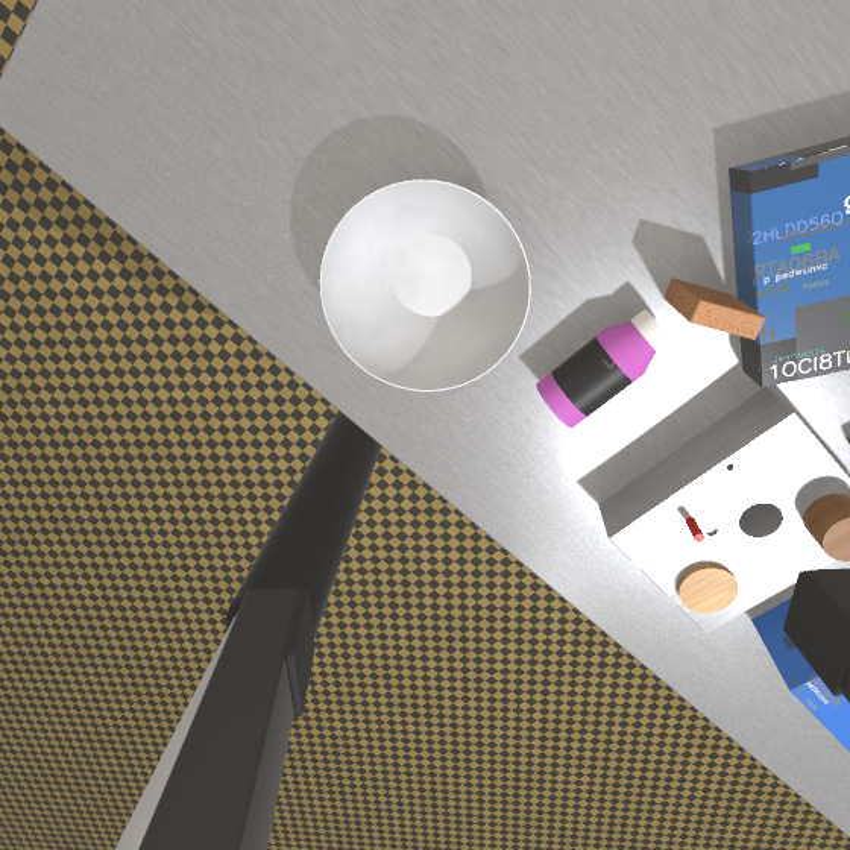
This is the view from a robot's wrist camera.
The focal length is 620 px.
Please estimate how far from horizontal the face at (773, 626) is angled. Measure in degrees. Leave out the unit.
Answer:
90
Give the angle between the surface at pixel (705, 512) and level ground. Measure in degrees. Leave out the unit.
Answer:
1
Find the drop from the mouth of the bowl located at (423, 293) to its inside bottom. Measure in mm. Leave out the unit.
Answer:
55
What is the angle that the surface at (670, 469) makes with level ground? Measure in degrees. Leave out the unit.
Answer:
90
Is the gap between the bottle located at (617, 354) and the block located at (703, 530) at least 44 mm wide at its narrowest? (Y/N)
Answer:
Y.
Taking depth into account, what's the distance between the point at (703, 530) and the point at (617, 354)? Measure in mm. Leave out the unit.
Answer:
161
